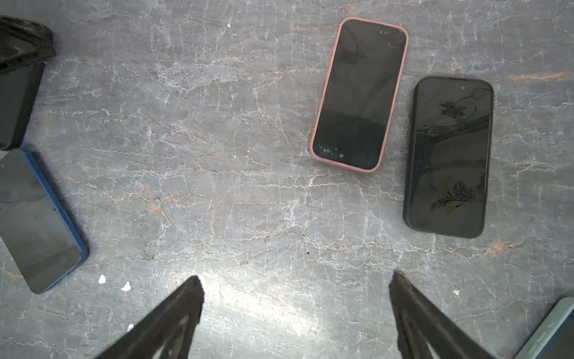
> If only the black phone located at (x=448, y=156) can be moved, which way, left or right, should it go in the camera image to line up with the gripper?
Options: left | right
left
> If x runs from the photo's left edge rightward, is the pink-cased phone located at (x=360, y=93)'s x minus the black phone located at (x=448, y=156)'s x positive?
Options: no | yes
no
